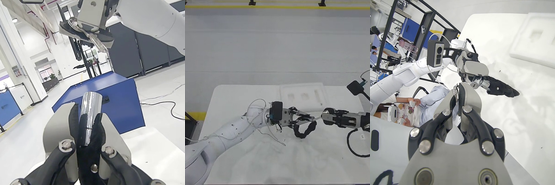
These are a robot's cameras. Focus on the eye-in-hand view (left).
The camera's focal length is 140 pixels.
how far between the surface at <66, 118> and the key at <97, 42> approx 0.3 feet
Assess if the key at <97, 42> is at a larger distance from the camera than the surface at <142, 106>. No
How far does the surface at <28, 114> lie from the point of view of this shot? It's roughly 16.6 feet from the lens.
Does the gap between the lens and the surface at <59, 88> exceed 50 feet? No
